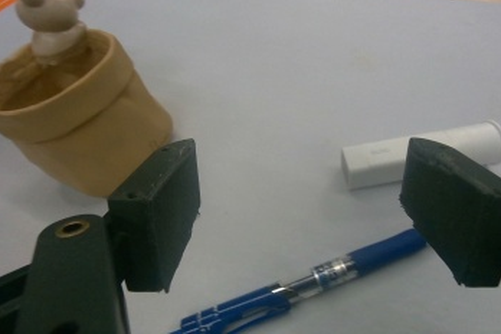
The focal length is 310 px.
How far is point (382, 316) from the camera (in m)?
0.142
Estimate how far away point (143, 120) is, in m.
0.190
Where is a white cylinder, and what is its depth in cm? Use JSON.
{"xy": [373, 160], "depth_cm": 17.4}
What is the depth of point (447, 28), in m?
0.283
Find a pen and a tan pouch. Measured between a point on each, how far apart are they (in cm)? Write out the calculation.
Pen: pixel (226, 318), depth ≈ 14.3 cm
Tan pouch: pixel (77, 111), depth ≈ 15.4 cm
Gap in the image plane ≈ 12.3 cm
Depth gap = 15.4 − 14.3 = 1.1 cm
Total distance = √(gap in the image plane² + depth gap²) = √(12.3² + 1.1²) = 12.3 cm
